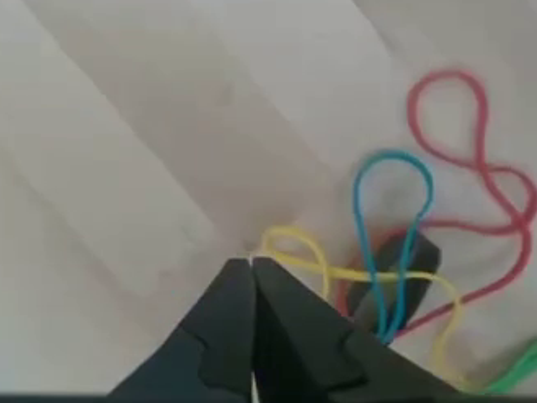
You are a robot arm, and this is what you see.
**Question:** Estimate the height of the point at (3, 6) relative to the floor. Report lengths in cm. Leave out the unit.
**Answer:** 0.0

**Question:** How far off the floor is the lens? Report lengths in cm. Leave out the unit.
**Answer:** 20.5

